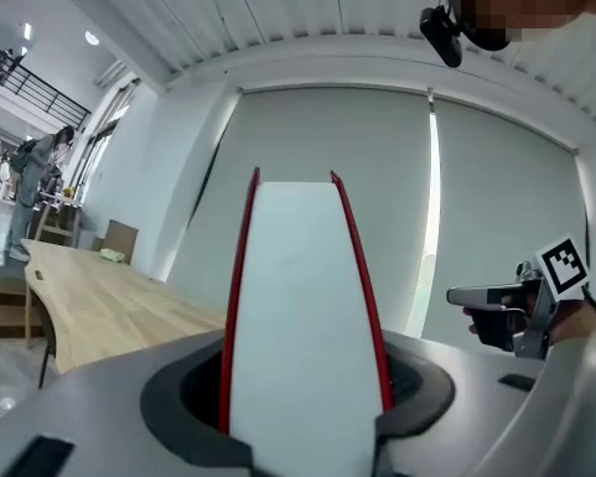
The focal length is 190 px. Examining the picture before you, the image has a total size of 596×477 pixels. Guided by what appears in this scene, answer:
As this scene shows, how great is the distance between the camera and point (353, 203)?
1087 mm

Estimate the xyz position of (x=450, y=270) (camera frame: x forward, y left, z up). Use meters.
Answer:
(0.892, -0.874, -0.191)

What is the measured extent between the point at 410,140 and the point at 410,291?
3.226 ft

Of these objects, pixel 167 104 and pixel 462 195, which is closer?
pixel 462 195

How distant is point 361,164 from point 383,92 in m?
0.736

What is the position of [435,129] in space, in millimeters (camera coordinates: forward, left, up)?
(1028, -977, 772)

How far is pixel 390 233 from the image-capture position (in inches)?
39.81

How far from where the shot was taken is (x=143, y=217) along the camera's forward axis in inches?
50.49

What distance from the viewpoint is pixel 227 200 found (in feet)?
4.279

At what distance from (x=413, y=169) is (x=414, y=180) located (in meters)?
0.080

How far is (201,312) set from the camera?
812 mm

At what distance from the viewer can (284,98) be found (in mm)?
1382

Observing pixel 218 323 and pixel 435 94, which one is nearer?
pixel 218 323

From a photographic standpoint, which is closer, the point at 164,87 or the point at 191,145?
the point at 191,145

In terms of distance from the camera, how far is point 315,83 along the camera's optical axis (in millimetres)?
1294

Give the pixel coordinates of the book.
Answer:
(302, 325)

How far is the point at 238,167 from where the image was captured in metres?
1.339

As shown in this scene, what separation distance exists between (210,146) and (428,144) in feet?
5.502
